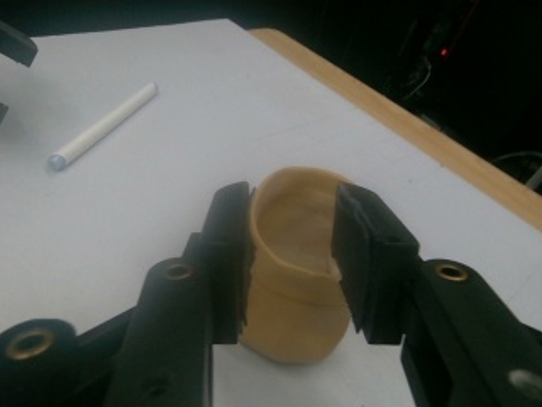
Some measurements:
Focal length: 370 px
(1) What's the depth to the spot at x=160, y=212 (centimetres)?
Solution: about 26.6 cm
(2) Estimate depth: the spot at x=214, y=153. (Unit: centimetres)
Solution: about 32.7 cm
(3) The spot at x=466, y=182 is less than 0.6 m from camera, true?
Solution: yes
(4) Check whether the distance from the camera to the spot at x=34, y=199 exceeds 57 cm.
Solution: no
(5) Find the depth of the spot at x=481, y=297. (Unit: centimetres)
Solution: about 6.5 cm
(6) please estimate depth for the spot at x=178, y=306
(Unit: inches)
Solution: about 2.5 in
